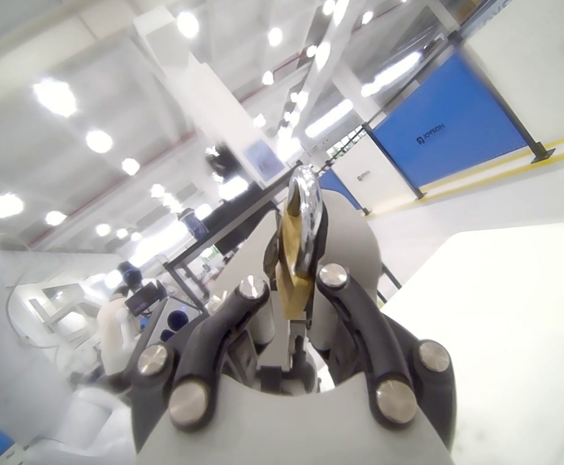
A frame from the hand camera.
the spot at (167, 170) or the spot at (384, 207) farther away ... The spot at (167, 170).
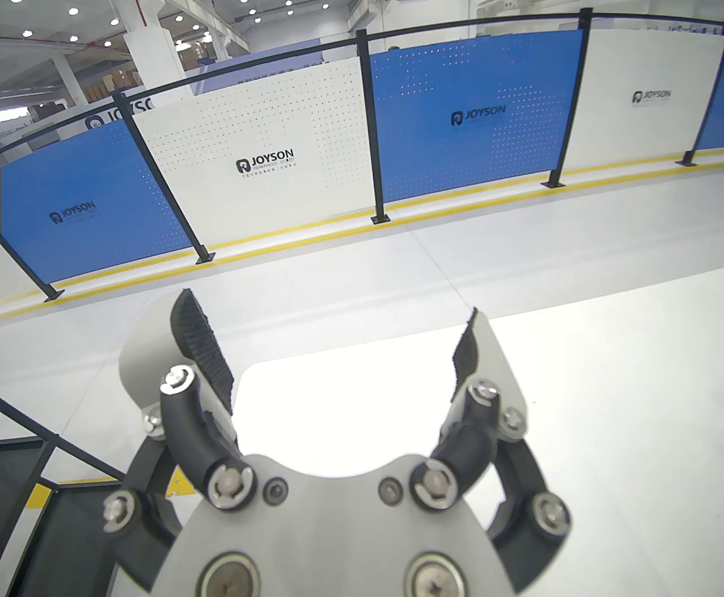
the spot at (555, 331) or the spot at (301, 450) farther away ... The spot at (555, 331).
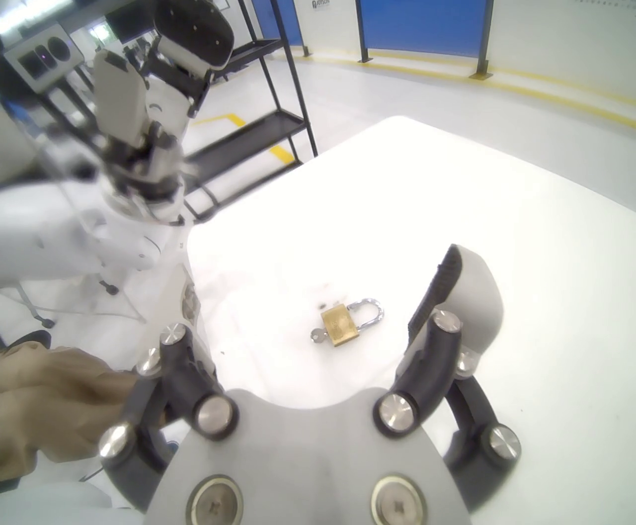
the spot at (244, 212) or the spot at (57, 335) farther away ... The spot at (57, 335).
